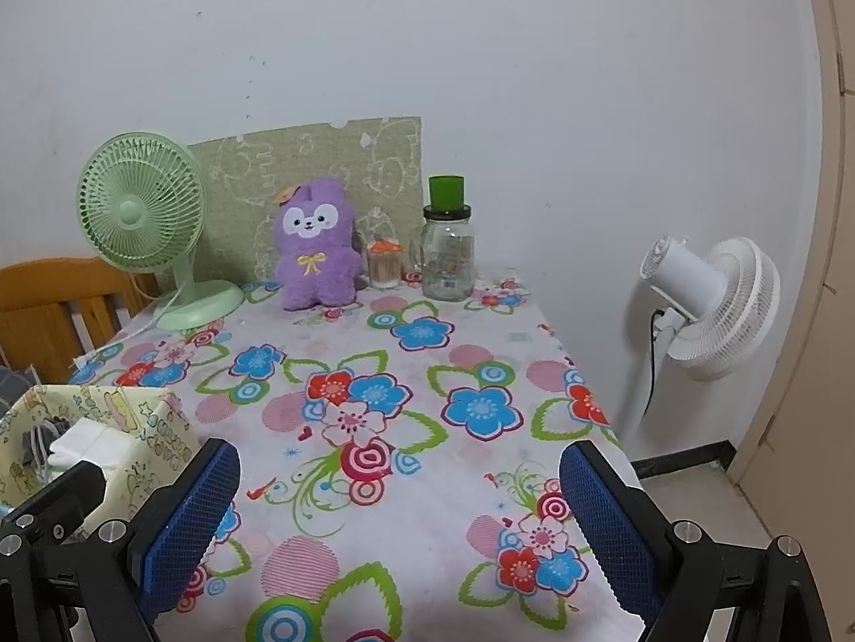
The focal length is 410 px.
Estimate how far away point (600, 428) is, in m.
0.365
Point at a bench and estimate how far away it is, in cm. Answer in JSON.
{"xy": [469, 474], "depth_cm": 33.5}
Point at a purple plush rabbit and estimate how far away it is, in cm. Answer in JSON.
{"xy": [317, 246], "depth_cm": 62.7}
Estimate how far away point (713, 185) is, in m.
0.673
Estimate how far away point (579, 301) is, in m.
0.805
